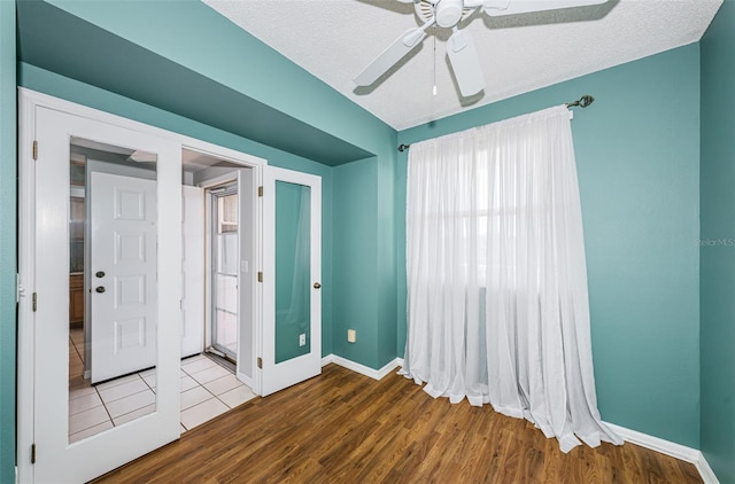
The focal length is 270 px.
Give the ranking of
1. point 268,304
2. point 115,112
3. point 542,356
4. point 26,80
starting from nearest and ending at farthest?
point 26,80
point 115,112
point 542,356
point 268,304

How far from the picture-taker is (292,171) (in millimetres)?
2820

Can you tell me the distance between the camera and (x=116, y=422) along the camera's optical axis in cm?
175

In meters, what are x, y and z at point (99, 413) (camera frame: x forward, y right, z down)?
(1.73, -1.74, 1.11)

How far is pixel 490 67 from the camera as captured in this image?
208 centimetres

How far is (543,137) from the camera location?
225 centimetres

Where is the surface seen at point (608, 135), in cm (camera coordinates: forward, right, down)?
(206, 185, -82)

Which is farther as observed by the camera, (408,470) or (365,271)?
(365,271)

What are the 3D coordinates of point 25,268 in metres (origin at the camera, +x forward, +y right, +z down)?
(1.44, -1.83, 0.14)

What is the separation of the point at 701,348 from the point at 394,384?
231 cm

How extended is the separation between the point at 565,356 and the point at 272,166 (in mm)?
3026

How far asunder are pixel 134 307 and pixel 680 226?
3.92m

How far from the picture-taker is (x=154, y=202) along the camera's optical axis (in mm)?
1912

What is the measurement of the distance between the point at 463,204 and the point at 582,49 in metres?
1.37

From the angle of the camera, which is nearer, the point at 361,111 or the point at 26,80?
the point at 26,80

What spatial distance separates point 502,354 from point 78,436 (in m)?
3.01

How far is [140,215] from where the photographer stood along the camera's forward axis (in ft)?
6.23

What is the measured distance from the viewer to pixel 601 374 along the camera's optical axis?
2064mm

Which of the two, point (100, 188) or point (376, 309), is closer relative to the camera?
point (100, 188)

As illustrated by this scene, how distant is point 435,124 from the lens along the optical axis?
292 centimetres

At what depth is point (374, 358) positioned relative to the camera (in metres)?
2.94

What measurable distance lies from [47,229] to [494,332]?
3.19 m

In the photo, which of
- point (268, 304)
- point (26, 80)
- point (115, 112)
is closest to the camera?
point (26, 80)
